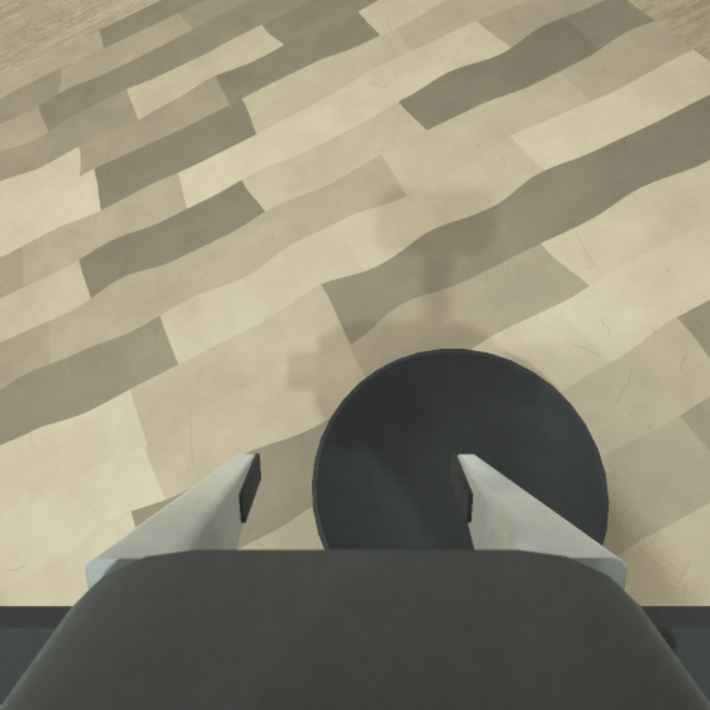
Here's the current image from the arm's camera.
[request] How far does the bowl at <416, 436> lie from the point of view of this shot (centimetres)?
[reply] I'd say 34.9 cm.
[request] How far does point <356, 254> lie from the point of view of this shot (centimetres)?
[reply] I'd say 42.8 cm.
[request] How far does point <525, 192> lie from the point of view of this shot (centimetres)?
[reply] I'd say 42.2 cm.
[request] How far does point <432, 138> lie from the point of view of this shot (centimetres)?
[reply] I'd say 46.6 cm.
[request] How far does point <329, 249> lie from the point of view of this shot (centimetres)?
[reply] I'd say 43.6 cm.
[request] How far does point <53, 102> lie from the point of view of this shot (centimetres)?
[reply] I'd say 60.5 cm.
